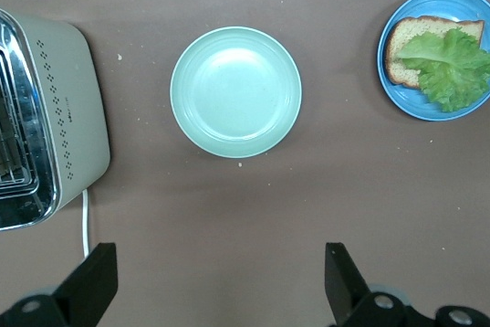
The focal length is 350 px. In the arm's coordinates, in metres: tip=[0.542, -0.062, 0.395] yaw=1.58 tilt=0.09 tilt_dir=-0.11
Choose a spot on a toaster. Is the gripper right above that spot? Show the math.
Toaster: at (27, 121)
Spot straight below the gripper: (240, 111)
Error right in the picture ≈ -0.226 m
Error up in the picture ≈ 0.022 m (measured in the arm's xy plane; from this camera angle, the point appears below the landing spot)
Picture right, in the arm's axes = (cos(yaw), sin(yaw)) = (cos(1.58), sin(1.58)) = (-0.009, 1.000)
Picture up, in the arm's axes = (-sin(yaw), cos(yaw)) = (-1.000, -0.009)
Move = error right * picture right + error up * picture up = -0.226 * (-0.009, 1.000) + 0.022 * (-1.000, -0.009) = (-0.020, -0.226) m
Goal = tip + move = (0.542, -0.062) + (-0.020, -0.226) = (0.522, -0.288) m
Distance to move = sqrt((-0.020)^2 + (-0.226)^2) = 0.227 m
Lined up (within 0.02 m)? 0.227 >= 0.02, so no
